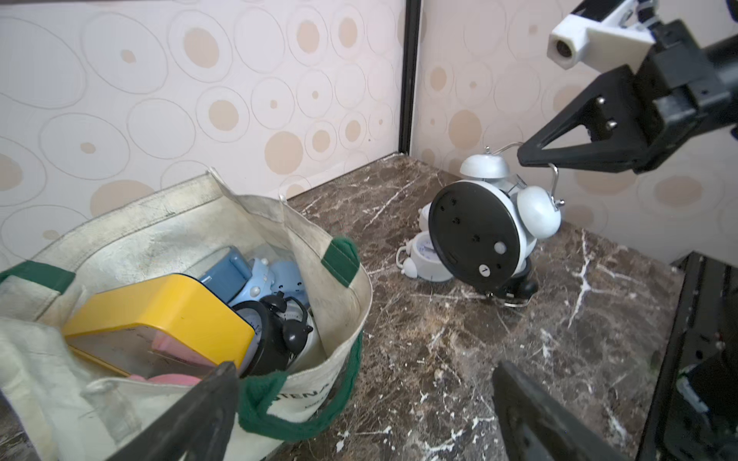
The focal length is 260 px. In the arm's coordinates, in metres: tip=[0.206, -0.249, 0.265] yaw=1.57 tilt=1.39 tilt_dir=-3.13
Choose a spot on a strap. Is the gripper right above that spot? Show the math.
Strap: pixel (260, 389)
Where the gripper would land: below the image
Offset right in the image ≈ -0.066 m
Offset up in the image ≈ 0.024 m
Image right, in the arm's axes = (cos(yaw), sin(yaw)) = (cos(1.57), sin(1.57)) = (0.001, 1.000)
Image up, in the arm's axes = (-sin(yaw), cos(yaw)) = (-1.000, 0.001)
Move = offset right × image right + offset up × image up = -0.066 × (0.001, 1.000) + 0.024 × (-1.000, 0.001) = (-0.024, -0.066) m
Target = tip + move = (0.206, -0.249) + (-0.024, -0.066) = (0.182, -0.315) m
Distance to move = √((-0.024)² + (-0.066)²) = 0.070 m
Lined up (within 0.02 m)? 0.070 ≥ 0.02, so no
